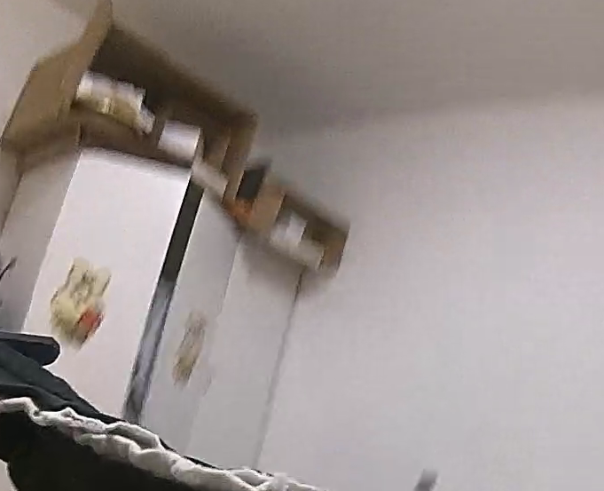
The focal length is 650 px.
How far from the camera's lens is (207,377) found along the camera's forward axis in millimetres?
2438

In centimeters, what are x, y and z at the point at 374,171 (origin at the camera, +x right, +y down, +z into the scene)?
(30.3, -31.8, 279.0)

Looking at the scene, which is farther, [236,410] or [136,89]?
[236,410]

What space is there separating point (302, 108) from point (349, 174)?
14.58 inches

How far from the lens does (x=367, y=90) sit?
2.667m

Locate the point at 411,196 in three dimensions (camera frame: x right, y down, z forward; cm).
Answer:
(43.1, -20.2, 261.9)

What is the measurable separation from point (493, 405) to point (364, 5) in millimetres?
1448

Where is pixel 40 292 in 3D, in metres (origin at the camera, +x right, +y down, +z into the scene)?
(-0.810, 0.116, 1.932)

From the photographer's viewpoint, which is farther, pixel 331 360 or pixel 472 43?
pixel 331 360

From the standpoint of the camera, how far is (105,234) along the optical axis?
205.4 centimetres

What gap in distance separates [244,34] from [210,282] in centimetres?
100.7

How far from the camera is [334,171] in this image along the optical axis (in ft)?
9.642

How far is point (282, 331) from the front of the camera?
2.753 m

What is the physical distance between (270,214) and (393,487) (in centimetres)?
113.2

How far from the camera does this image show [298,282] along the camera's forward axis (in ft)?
9.339

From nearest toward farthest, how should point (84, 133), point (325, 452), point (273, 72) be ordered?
1. point (84, 133)
2. point (325, 452)
3. point (273, 72)

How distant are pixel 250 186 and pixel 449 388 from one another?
42.56 inches

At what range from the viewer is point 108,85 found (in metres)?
2.064

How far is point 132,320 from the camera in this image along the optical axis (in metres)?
2.035

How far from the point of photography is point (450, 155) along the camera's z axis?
2.574 meters

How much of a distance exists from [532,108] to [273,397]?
155.9cm

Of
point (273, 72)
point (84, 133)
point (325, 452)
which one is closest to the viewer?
point (84, 133)
